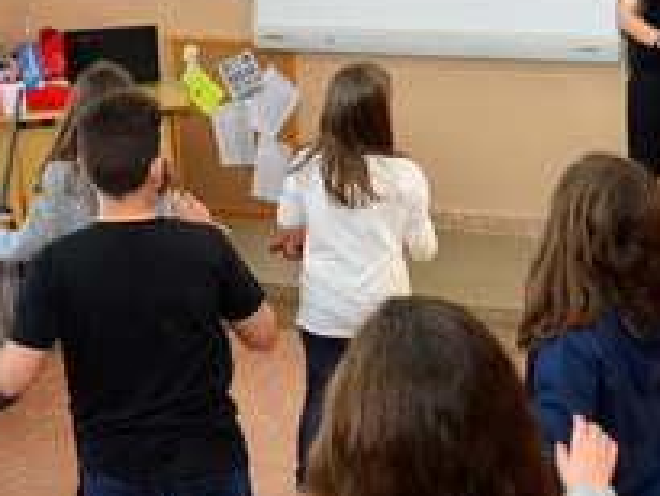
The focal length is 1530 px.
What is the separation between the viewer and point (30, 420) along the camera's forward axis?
5.05 meters

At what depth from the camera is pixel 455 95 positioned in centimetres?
621

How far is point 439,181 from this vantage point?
250 inches

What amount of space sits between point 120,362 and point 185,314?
0.15 m

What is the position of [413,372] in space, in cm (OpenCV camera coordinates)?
(8, 12, 143)

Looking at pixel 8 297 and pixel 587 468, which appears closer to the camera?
pixel 587 468

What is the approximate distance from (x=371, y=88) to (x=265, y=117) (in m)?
2.10

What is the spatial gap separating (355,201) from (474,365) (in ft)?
7.38

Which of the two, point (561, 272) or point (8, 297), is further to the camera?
point (8, 297)

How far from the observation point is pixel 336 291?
3783 mm

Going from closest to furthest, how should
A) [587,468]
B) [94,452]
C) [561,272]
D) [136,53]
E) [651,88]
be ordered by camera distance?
[587,468] < [561,272] < [94,452] < [651,88] < [136,53]

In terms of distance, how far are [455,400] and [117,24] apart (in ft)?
18.3

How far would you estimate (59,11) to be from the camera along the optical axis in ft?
22.6

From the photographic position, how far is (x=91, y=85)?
3619 mm

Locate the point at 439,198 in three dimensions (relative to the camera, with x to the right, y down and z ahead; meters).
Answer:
(0.46, -0.21, 6.40)

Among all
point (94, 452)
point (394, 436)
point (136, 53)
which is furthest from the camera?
point (136, 53)

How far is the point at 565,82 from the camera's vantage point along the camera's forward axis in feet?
19.6

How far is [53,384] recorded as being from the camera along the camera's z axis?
534 centimetres

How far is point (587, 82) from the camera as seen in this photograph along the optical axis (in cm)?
595

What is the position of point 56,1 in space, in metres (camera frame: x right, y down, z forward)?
(-1.21, -1.09, 6.88)

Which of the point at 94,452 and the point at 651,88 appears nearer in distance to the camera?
the point at 94,452

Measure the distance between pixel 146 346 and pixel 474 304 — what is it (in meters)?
2.92

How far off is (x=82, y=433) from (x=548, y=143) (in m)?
3.54
